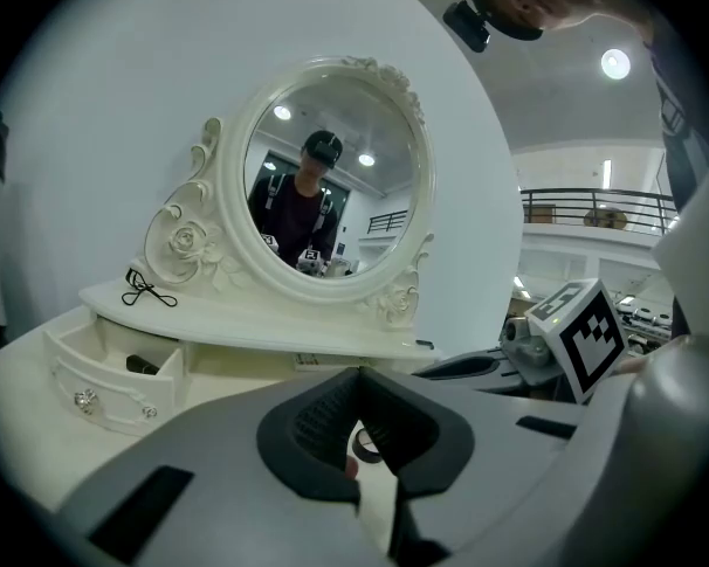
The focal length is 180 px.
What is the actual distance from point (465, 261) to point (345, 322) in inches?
22.82

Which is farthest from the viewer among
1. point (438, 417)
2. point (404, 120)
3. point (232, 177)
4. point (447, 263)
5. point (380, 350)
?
point (447, 263)

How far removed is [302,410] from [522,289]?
6268 mm

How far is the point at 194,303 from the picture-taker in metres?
0.249

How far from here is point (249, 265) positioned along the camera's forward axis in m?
0.299

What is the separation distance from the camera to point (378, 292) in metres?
0.457

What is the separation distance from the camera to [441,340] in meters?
0.686

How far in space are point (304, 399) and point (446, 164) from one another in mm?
735

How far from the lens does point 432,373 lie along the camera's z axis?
6.70 inches

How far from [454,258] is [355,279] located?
17.37 inches

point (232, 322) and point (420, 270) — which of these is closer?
point (232, 322)

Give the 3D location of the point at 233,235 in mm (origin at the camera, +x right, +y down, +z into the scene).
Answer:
(-213, -84, 273)

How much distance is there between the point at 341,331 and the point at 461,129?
93.0 centimetres

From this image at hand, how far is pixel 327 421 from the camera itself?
0.236ft

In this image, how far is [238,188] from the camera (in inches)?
10.14

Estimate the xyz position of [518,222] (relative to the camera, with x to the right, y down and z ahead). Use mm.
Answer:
(1423, -527, 1154)

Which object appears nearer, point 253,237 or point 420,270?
point 253,237

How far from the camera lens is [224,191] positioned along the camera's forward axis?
0.247 meters

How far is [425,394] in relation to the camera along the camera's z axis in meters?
0.066

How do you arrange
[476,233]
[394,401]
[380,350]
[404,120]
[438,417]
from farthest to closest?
[476,233], [404,120], [380,350], [394,401], [438,417]

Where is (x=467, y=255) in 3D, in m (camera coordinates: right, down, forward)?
(0.483, -0.120, 0.677)

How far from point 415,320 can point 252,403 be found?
22.32 inches

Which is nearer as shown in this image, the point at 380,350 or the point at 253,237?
the point at 253,237
